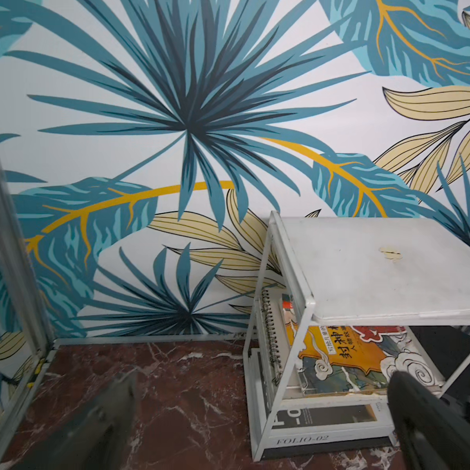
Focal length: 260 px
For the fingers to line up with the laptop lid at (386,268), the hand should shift 173 millimeters right.
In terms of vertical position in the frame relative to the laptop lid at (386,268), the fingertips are further down.
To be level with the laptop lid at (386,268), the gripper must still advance 242 millimeters.
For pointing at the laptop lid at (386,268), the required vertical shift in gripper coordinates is down.
